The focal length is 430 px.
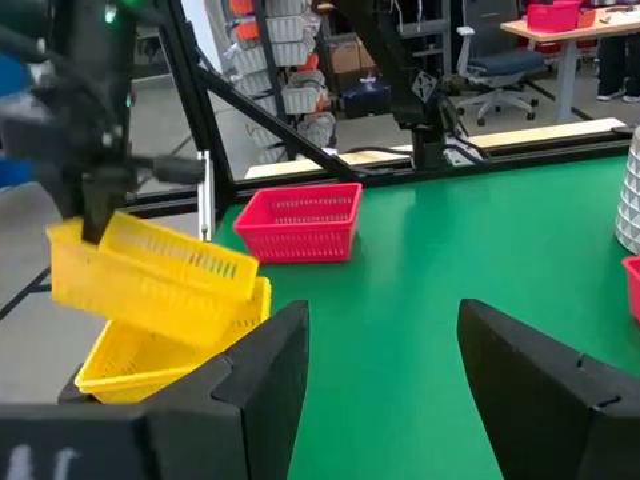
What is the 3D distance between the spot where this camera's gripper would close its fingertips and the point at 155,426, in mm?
78

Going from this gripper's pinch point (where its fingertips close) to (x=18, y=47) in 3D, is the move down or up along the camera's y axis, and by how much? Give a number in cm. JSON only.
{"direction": "up", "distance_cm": 14.9}

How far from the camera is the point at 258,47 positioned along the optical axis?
101.81 inches

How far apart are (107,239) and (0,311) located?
8.153 feet

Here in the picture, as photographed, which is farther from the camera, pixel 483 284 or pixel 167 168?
pixel 483 284

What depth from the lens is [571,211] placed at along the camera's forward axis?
554mm

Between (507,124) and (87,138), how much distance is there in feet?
11.04

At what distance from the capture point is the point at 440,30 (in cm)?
367.5

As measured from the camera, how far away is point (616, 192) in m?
0.57

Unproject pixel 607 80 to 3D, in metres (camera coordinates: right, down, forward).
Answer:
(1.981, -1.100, 2.856)

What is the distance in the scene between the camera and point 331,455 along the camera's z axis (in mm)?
324

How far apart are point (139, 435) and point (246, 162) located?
288.2 centimetres

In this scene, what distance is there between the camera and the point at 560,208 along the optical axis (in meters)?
0.56

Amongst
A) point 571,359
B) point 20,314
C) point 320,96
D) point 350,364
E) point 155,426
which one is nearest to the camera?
point 155,426

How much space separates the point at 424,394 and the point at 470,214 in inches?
12.43

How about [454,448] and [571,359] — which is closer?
[571,359]

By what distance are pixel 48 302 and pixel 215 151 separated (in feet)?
6.82

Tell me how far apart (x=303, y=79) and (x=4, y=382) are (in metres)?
2.36

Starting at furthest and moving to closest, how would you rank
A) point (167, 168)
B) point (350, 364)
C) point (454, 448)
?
point (350, 364)
point (167, 168)
point (454, 448)

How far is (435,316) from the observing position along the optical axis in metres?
0.43

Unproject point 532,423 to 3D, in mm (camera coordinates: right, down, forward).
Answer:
(36, 31, 70)

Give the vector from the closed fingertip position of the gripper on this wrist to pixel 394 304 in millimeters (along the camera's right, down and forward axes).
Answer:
(63, 50, 350)

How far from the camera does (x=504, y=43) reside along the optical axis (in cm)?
321.6

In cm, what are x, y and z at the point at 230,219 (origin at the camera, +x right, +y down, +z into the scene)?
(-14.6, -3.4, 71.3)

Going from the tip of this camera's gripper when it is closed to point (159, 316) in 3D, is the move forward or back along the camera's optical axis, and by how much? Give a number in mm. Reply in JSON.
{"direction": "forward", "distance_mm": 218}

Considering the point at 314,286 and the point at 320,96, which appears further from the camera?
the point at 320,96

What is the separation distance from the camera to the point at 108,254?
348 mm
